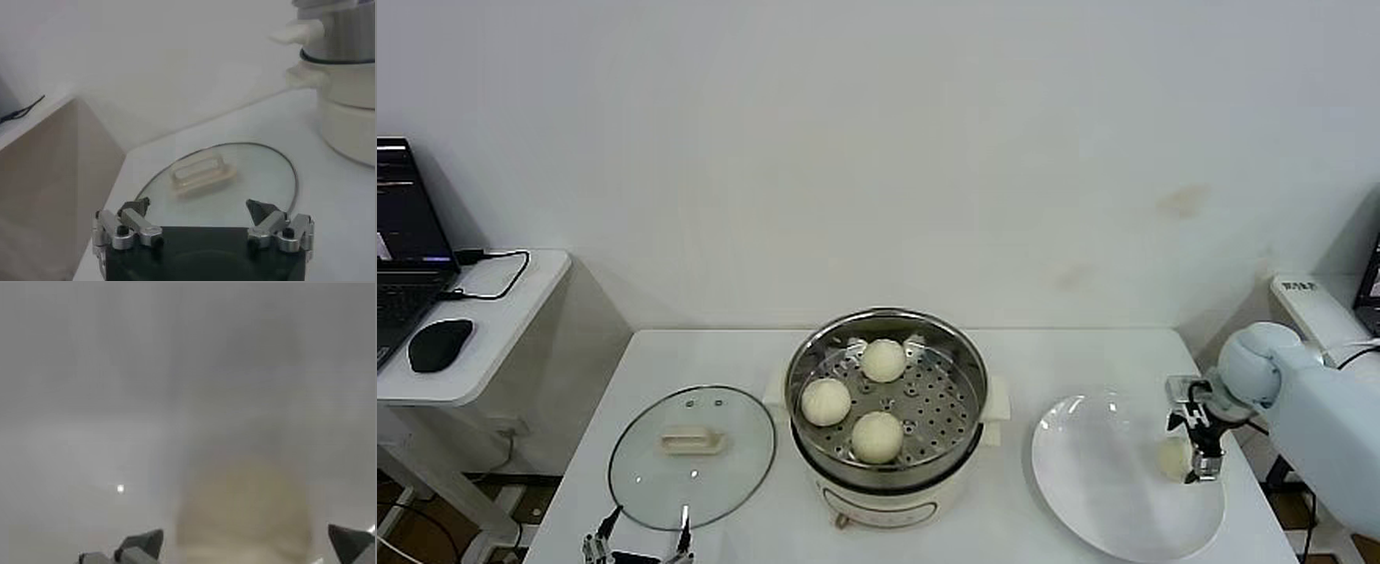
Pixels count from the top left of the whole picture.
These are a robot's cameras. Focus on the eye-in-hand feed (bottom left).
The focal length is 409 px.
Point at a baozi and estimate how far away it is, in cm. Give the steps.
Position in the image: (241, 516)
Endpoints: (178, 517), (311, 513)
Apparent size = √((311 − 178)² + (517 − 513)²) = 133 px
Actual size ≈ 8.3 cm
Distance = focal length × actual size ÷ apparent size = 409 × 8.3 ÷ 133 = 25.5 cm
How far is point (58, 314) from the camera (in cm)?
21.6
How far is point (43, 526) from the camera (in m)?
0.234
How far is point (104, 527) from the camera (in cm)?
24.0
